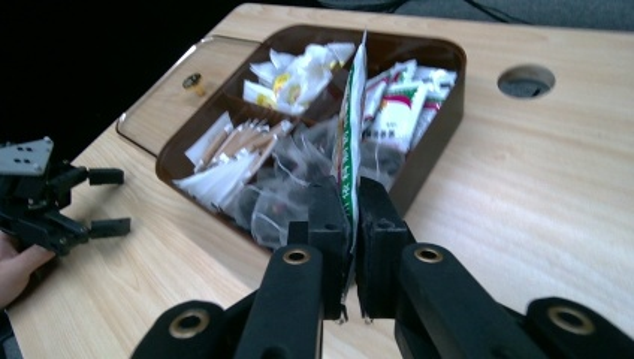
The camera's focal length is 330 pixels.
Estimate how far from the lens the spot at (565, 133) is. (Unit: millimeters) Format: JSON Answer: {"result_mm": 282}
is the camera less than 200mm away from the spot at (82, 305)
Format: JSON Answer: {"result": false}
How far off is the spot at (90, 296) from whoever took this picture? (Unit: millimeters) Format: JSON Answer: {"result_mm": 358}
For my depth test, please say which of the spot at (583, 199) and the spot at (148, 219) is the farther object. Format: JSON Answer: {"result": "spot at (148, 219)"}
